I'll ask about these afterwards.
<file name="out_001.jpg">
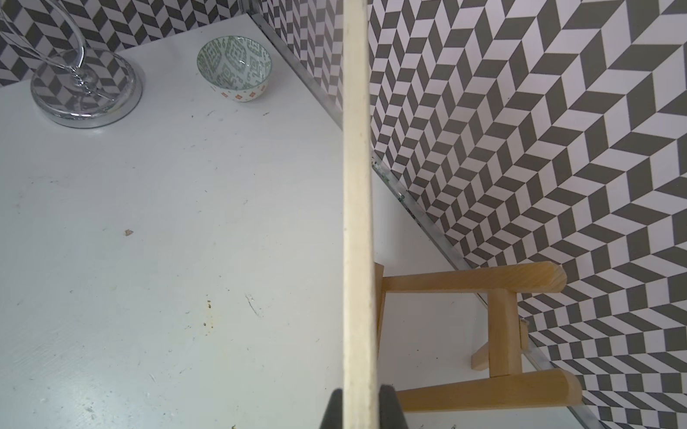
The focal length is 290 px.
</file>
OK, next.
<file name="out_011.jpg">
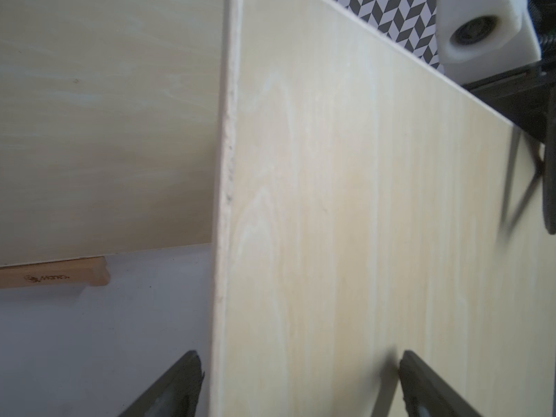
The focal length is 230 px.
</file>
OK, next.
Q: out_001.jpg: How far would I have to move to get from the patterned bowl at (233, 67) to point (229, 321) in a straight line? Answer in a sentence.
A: The patterned bowl at (233, 67) and point (229, 321) sit about 17.3 inches from each other.
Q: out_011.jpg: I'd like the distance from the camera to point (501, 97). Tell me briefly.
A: Point (501, 97) sits 5.8 inches from the camera.
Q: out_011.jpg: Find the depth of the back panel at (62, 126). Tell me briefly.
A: The back panel at (62, 126) sits 7.7 inches from the camera.
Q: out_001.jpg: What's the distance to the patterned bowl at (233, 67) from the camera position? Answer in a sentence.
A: Seen from the camera, the patterned bowl at (233, 67) lies at a depth of 22.4 inches.
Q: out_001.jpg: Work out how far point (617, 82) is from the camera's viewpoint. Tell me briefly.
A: The image puts point (617, 82) at a depth of 10.0 inches.
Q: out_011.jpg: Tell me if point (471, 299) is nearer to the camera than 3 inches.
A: No.
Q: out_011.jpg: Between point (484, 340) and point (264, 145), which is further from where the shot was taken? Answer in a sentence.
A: Comparing point (264, 145) with point (484, 340), the object at greater depth is point (484, 340).
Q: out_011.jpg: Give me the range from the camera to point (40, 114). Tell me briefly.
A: From the lens, point (40, 114) is about 7.4 inches away.
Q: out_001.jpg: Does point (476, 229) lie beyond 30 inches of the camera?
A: No.
